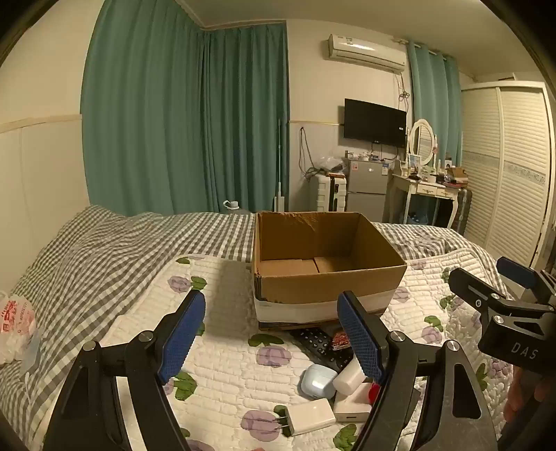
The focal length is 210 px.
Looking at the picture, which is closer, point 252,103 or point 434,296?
point 434,296

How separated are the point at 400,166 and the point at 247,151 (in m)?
1.631

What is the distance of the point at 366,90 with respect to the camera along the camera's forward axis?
5.573 feet

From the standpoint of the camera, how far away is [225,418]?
17.3 centimetres

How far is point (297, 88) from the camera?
1.810 metres

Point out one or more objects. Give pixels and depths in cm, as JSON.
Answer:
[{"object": "open cardboard box", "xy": [327, 287], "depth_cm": 25.3}, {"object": "white plug adapter", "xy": [309, 416], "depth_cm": 17.9}, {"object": "black remote", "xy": [318, 345], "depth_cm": 28.1}, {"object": "quilted floral bedspread", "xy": [222, 375], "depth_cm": 22.5}, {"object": "pale blue earbud case", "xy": [317, 379], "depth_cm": 22.6}]

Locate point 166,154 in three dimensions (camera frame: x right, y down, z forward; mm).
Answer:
(-777, -630, 1401)

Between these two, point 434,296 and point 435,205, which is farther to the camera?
point 435,205

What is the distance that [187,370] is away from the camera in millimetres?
214

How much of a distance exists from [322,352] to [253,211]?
7.167ft

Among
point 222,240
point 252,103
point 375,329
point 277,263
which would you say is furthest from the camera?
point 252,103

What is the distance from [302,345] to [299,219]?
0.232m

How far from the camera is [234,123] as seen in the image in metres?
2.022

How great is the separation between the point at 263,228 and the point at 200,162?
1987 mm

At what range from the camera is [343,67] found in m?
1.630

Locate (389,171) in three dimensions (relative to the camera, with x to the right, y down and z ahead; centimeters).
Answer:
(128.8, -71.0, 196.9)

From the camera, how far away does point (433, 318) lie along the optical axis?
0.284m

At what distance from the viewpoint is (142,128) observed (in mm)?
1054
